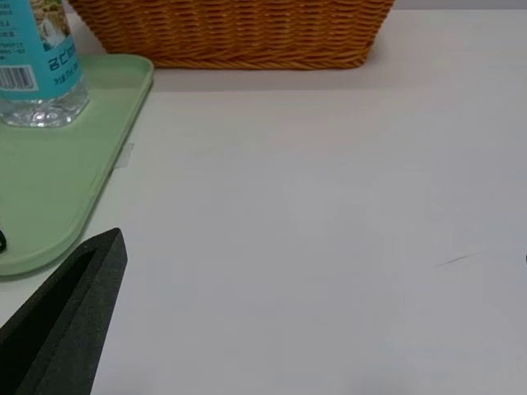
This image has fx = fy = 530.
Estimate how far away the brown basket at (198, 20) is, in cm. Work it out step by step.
Physical span ≈ 23.7 cm
Opposite edges: (85, 21), (382, 21)
Apparent span = 382 - 85 = 297 px
Depth = focal length * physical span / apparent span = 530 * 23.7 / 297 = 42.3 cm
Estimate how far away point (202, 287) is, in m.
0.256
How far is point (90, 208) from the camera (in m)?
0.294
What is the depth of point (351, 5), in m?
0.393
